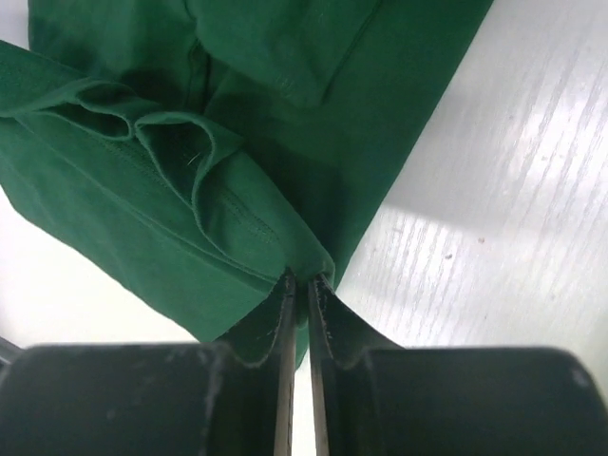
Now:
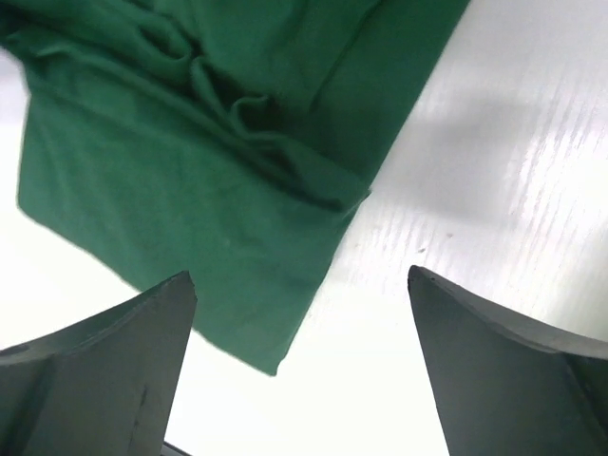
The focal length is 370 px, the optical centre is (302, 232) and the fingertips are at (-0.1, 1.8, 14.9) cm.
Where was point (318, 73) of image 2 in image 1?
[331, 57]
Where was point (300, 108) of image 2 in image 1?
[310, 99]
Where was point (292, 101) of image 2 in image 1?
[299, 92]
